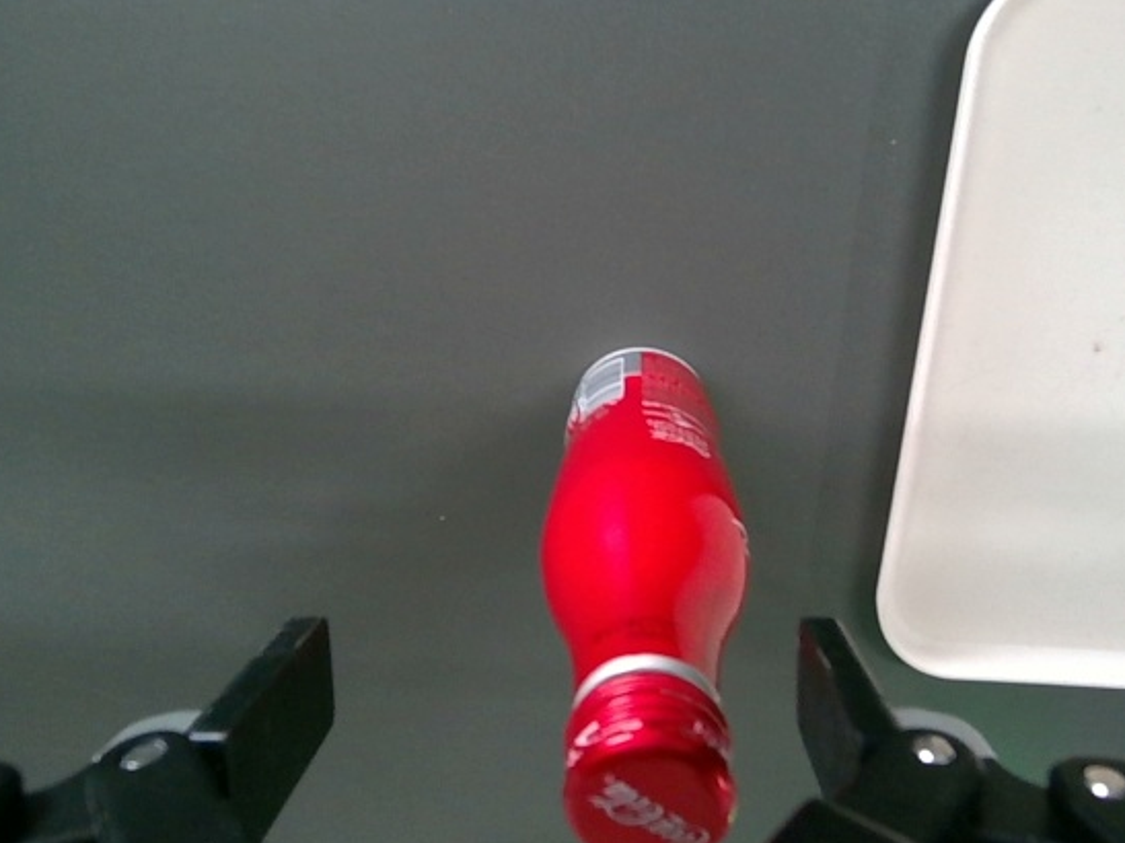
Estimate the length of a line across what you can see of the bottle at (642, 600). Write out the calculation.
Actual span: about 4.3 cm
Endpoints: (548, 600), (741, 600)
Span in pixels = 741 - 548 = 193 px
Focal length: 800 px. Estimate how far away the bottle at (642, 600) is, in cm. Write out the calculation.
Depth = focal length * actual span / span in pixels = 800 * 4.3 / 193 = 17.8 cm
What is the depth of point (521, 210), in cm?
27.9
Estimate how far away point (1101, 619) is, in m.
0.320
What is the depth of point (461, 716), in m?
0.335
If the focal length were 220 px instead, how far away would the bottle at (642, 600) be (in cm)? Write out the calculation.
Depth = focal length * actual span / span in pixels = 220 * 4.3 / 193 = 4.9 cm
